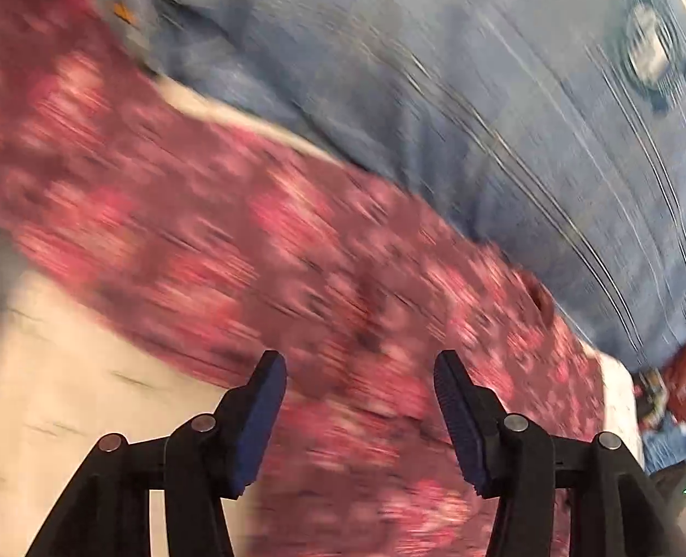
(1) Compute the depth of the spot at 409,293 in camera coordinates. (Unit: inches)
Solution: Close to 9.6 inches.
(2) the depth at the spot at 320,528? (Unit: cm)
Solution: About 14.5 centimeters from the camera.
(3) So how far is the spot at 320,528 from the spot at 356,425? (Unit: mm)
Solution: It comes to 65 millimeters.
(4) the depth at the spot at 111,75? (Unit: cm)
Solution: 15.2 centimeters.
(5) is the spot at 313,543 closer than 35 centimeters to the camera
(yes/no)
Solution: Yes
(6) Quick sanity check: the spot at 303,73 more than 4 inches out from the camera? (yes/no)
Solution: Yes
